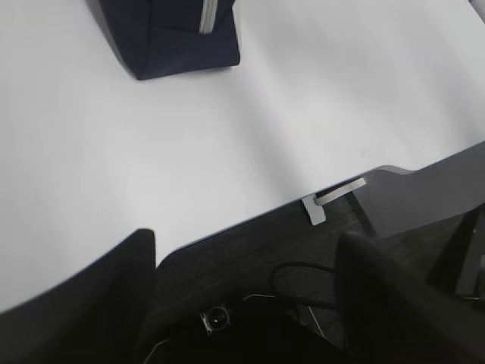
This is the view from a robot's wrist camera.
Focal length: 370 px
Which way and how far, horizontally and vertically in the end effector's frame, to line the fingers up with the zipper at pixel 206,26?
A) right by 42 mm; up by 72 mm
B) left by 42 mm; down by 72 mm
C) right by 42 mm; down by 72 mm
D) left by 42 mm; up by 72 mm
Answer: D) left by 42 mm; up by 72 mm
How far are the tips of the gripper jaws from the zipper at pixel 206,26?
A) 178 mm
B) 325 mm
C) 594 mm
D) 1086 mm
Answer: B) 325 mm
